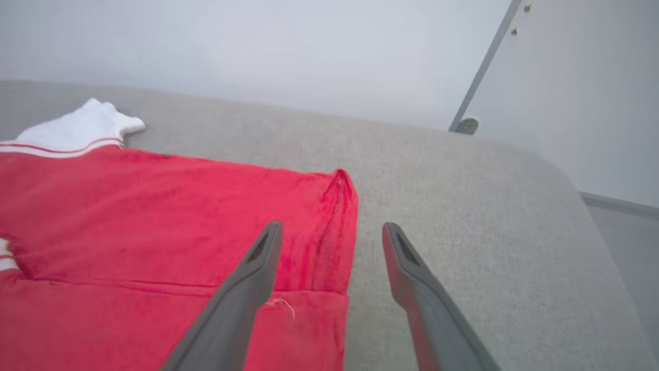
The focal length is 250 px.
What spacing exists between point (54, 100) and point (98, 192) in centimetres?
27.1

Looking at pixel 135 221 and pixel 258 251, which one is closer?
pixel 258 251

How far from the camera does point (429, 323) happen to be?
6.6cm

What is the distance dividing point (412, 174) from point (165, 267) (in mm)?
272

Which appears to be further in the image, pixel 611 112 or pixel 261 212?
pixel 611 112

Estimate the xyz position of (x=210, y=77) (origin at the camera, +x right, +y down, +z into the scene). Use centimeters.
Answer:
(-25.6, -27.4, 54.1)

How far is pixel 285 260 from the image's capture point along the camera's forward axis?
21.7 centimetres

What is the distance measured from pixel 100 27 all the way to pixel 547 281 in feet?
2.743

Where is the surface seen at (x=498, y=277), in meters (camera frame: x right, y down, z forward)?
(0.157, 0.068, 0.233)

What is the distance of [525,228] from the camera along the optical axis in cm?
27.2

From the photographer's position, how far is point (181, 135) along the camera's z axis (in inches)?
12.60

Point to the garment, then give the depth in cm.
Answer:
[180, 211], 24.8 cm

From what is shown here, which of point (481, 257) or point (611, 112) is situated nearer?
point (481, 257)

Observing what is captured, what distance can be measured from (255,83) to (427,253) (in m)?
0.495

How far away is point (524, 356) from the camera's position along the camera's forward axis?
7.70 inches

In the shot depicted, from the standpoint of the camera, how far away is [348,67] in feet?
1.581

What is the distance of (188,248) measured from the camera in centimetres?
22.6

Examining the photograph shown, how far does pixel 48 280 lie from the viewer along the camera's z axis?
201mm
